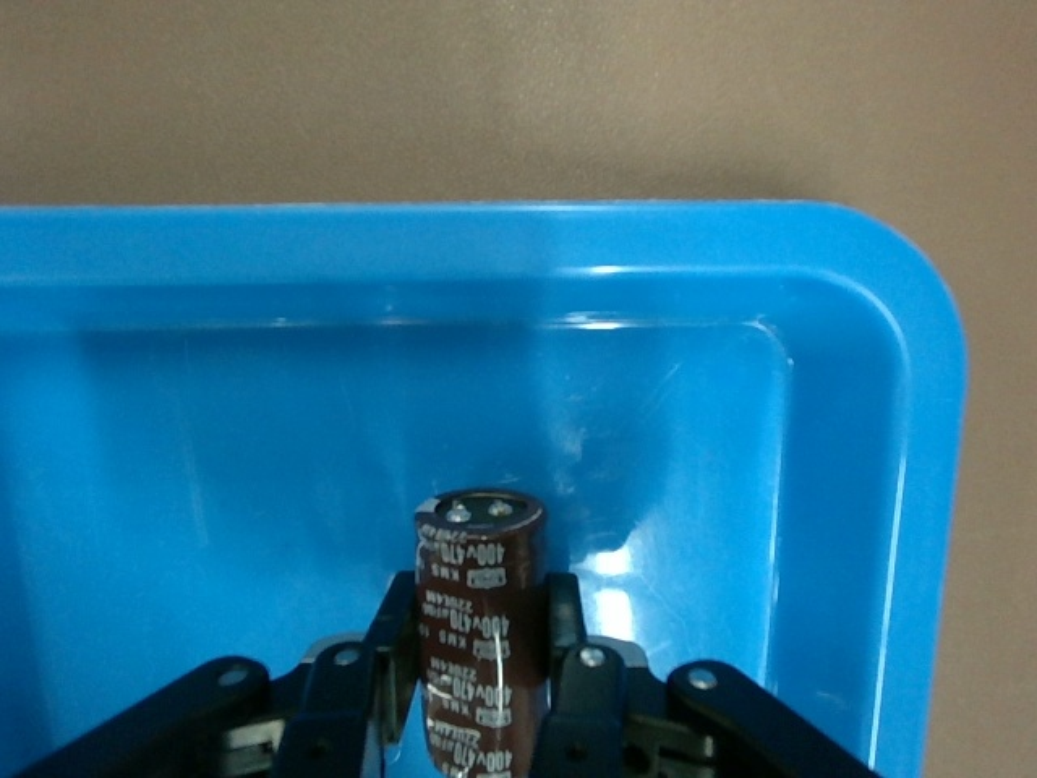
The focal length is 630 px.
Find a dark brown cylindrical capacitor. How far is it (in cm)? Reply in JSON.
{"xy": [480, 535], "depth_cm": 12.6}
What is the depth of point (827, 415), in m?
0.14
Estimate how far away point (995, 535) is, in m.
0.17
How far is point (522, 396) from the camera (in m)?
0.15
